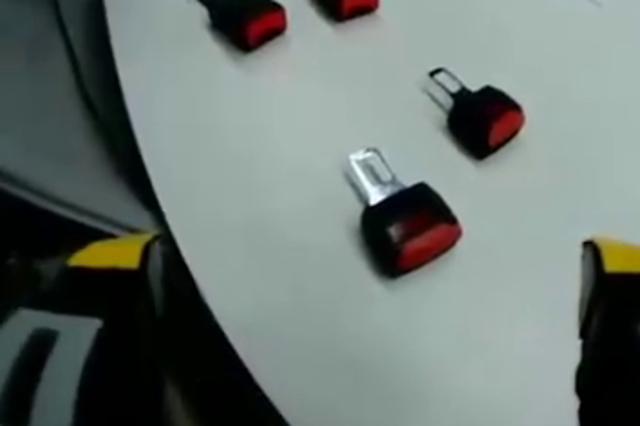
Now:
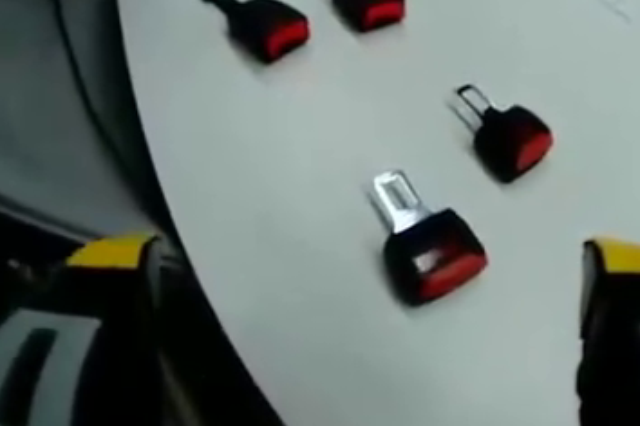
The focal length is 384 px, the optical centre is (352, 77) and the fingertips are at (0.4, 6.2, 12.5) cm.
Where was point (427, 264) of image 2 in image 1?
[400, 232]
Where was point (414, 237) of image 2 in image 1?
[389, 208]
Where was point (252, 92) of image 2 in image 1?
[233, 81]
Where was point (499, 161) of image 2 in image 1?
[473, 139]
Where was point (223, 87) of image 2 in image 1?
[205, 77]
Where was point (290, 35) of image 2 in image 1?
[268, 25]
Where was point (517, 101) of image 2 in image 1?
[489, 82]
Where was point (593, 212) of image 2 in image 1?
[568, 190]
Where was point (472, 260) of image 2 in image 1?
[446, 231]
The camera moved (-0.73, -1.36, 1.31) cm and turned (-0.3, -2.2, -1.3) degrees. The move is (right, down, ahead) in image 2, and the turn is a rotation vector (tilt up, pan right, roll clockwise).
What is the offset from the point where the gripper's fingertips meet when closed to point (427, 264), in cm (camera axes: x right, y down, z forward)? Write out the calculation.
Same point in image 1: (400, 232)
Lens distortion: too large to triangulate
Depth ≈ 19.0 cm
Right of the camera ≈ 4.1 cm
Down from the camera ≈ 10.2 cm
Offset = (right, down, depth) - fingertips = (4.1, 10.2, 19.0) - (0.4, 6.2, 12.5) = (3.7, 4.0, 6.5) cm
Between the fingers? no
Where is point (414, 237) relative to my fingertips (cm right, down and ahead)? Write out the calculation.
Same point in image 1: (389, 208)
Lens distortion: too large to triangulate
Depth ≈ 20.2 cm
Right of the camera ≈ 3.5 cm
Down from the camera ≈ 9.0 cm
Offset = (right, down, depth) - fingertips = (3.5, 9.0, 20.2) - (0.4, 6.2, 12.5) = (3.1, 2.8, 7.7) cm
Between the fingers? no
